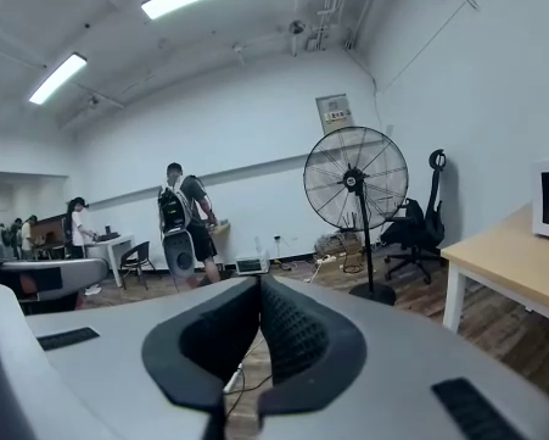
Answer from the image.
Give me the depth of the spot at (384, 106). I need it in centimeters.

219.8

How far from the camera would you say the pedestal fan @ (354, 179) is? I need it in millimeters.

1390

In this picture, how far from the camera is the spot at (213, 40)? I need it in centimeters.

175.8

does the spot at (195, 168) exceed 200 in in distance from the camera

no

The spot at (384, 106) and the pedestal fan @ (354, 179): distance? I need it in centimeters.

180.2

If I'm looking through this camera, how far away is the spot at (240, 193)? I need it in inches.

104.9

